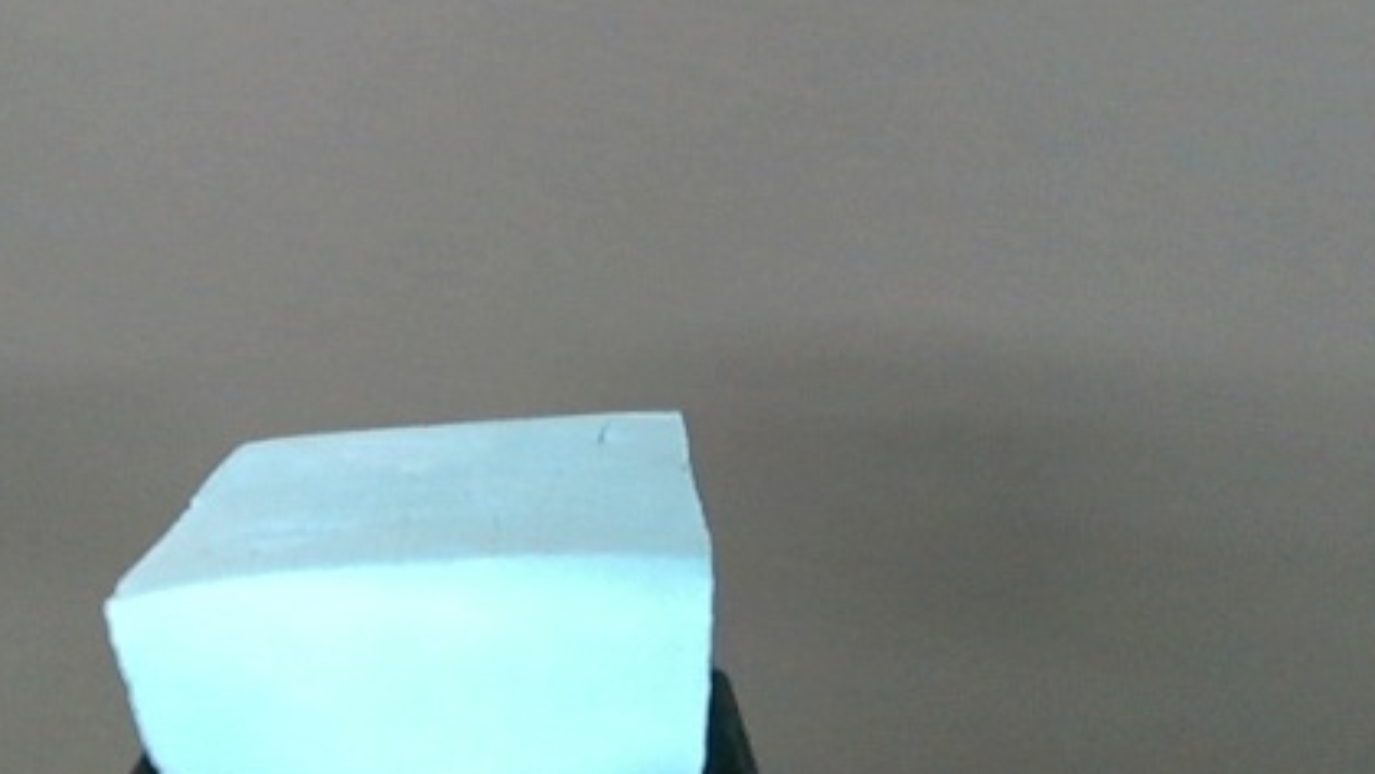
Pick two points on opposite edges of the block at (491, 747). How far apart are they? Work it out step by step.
Physical size ≈ 5.7 cm
Edge pixels: (148, 747), (700, 747)
Apparent size = 700 − 148 = 552 px
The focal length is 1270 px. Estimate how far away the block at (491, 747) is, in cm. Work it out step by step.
Depth = focal length × physical size ÷ apparent size = 1270 × 5.7 ÷ 552 = 13.1 cm
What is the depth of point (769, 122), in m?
0.408
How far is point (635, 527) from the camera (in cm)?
13.4
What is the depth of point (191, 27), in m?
0.405
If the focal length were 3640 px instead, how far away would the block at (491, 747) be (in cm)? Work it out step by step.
Depth = focal length × physical size ÷ apparent size = 3640 × 5.7 ÷ 552 = 37.6 cm
